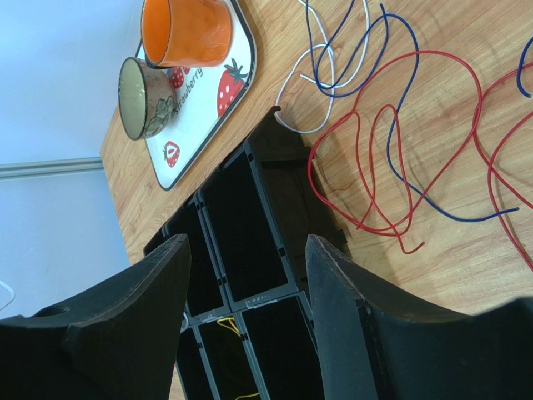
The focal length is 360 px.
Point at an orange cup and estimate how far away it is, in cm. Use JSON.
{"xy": [184, 24], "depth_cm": 39.8}
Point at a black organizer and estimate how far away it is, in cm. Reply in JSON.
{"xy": [249, 217], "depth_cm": 42.9}
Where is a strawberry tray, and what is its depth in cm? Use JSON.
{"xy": [211, 88], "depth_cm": 50.1}
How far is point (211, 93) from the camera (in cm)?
50.3
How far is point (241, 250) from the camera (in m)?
0.405
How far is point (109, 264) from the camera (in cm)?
97.7
